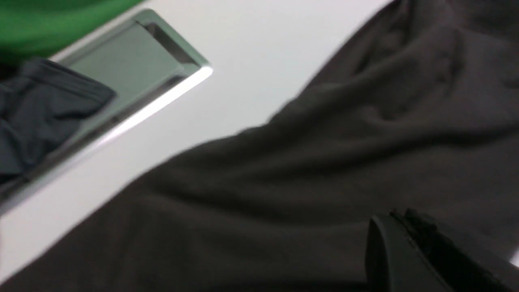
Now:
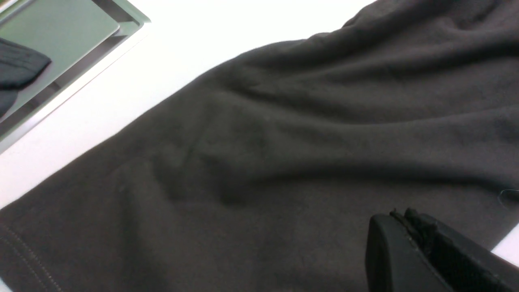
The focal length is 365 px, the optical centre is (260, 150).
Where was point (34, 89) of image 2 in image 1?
[98, 118]
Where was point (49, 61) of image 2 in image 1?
[114, 94]
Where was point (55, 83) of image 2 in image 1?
[115, 117]
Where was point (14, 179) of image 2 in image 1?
[71, 201]
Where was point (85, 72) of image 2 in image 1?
[146, 107]
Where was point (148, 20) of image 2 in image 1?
[207, 63]
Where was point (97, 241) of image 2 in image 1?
[141, 269]
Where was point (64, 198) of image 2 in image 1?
[115, 224]
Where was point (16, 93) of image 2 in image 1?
[78, 121]
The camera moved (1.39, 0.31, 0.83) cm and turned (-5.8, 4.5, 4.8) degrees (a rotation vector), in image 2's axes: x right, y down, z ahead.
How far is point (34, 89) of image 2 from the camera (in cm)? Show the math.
In image 1: (98, 118)
Lens distortion: small
Without the rotation = (98, 118) rotated by (5.8, -4.5, -4.8) degrees = (56, 94)
Shift in x = 56 − 34 = 22 px
Pixels from centre = 56 − 260 = -204 px
Depth = (focal length × move right − pixels from centre × move ahead) / shift = (365 × 1.39 − (-204) × 0.83) / 22 = (507.35 − (-169.32)) / 22 = 676.67 / 22 = 30.8 cm
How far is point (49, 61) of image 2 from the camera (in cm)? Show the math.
In image 1: (114, 94)
Lens distortion: small
Without the rotation = (114, 94) rotated by (5.8, -4.5, -4.8) degrees = (70, 67)
Shift in x = 70 − 49 = 21 px
Pixels from centre = 70 − 260 = -190 px
Depth = (focal length × move right − pixels from centre × move ahead) / shift = (365 × 1.39 − (-190) × 0.83) / 21 = (507.35 − (-157.7)) / 21 = 665.05 / 21 = 31.7 cm
